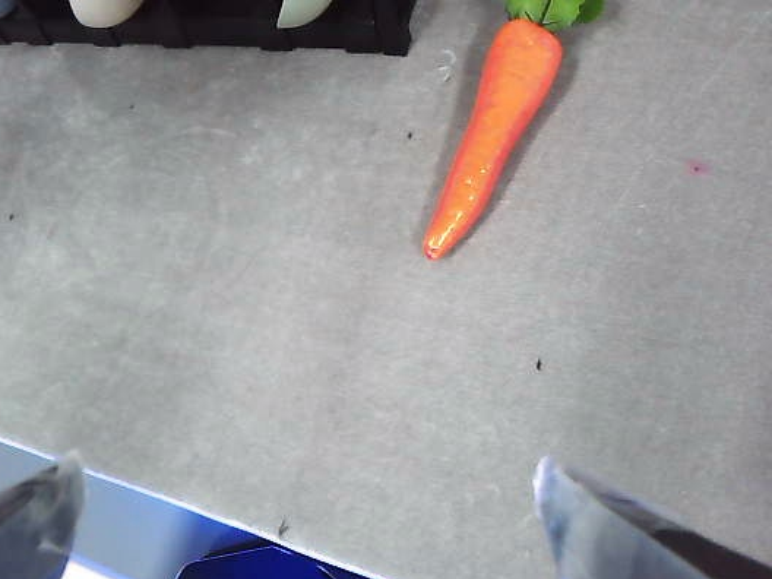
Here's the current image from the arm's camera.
Please say distance from gripper finger tip until the carrot.
1: 79.3 cm
2: 126.9 cm
3: 31.0 cm
4: 49.5 cm
Answer: 3
